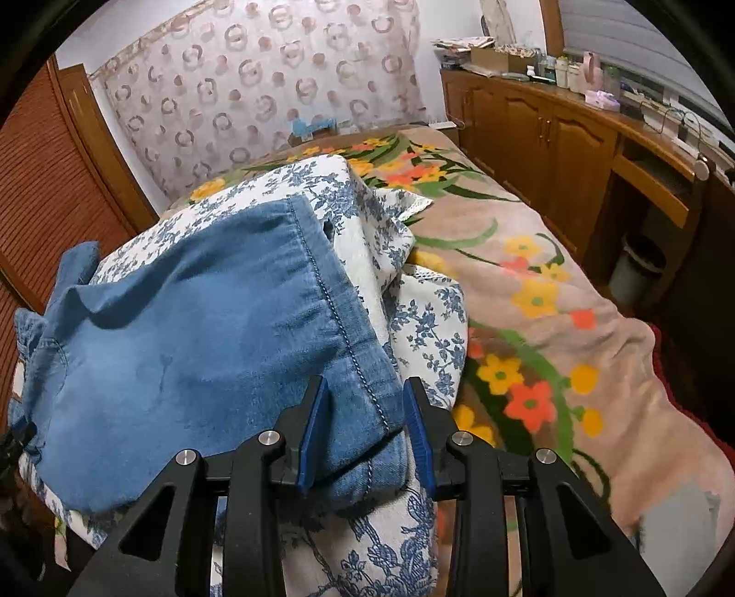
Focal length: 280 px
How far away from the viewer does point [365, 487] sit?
10.1 cm
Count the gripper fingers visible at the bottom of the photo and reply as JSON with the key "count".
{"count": 2}
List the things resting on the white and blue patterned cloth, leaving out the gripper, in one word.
Denim
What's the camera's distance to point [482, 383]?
36.1 cm
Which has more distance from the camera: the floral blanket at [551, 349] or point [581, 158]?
Point [581, 158]
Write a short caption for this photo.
Gripper over denim on a bed
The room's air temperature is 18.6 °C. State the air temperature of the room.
18.6 °C
